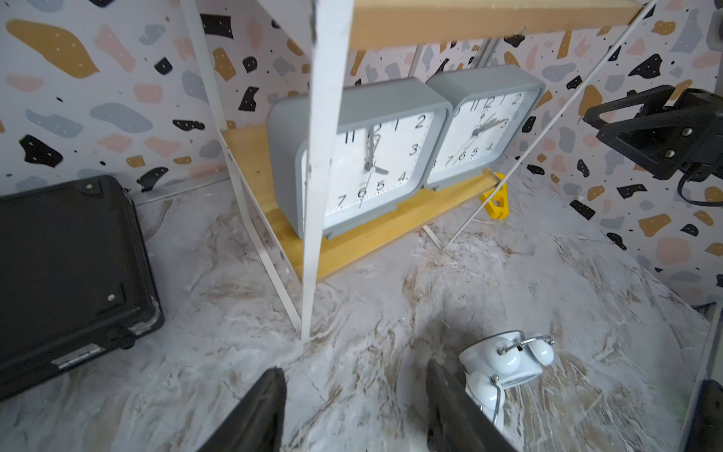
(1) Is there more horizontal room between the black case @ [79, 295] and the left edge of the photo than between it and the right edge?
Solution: no
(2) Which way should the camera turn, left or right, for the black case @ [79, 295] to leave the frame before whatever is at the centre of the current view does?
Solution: right
